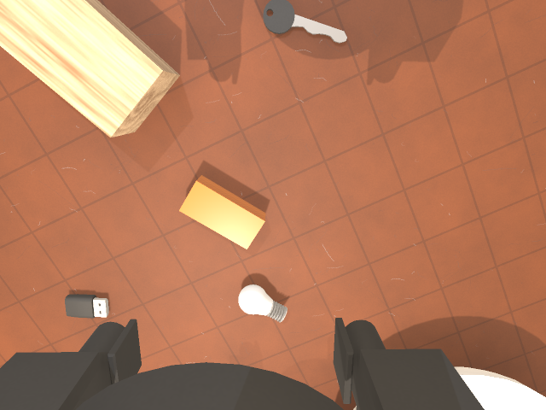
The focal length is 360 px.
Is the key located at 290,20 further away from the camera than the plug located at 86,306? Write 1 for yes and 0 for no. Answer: 0
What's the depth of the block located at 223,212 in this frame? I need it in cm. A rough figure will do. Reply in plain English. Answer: The camera is separated from the block located at 223,212 by 23 cm.
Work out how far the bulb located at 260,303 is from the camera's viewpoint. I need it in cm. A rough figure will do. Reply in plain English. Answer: The bulb located at 260,303 lies at roughly 25 cm from the camera.
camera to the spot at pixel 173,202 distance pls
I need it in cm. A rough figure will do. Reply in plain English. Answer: The z-distance from the camera to the spot at pixel 173,202 is 25 cm.
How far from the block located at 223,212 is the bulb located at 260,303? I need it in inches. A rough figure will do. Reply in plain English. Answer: The real-world distance between the bulb located at 260,303 and the block located at 223,212 is approximately 3 in.
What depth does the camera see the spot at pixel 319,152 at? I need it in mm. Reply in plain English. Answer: The spot at pixel 319,152 sits 237 mm from the camera.
